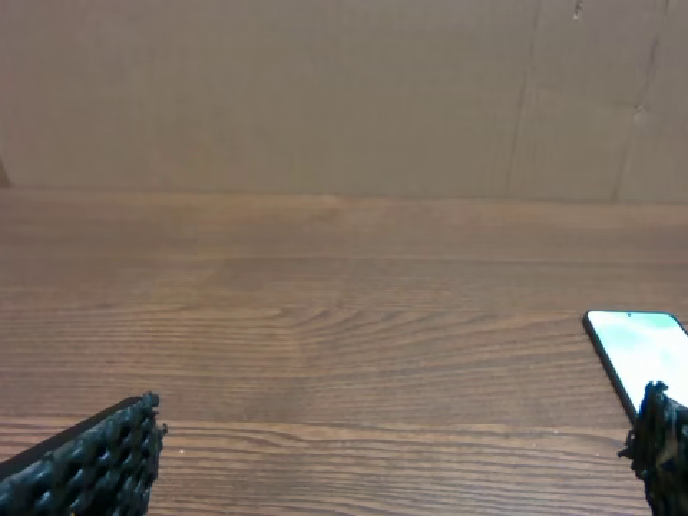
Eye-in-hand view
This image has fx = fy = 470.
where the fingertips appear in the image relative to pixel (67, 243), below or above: below
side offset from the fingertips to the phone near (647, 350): 20.3 cm right
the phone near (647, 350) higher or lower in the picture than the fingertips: higher
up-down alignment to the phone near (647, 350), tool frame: 14.6 cm down
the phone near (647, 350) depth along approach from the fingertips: 21.7 cm
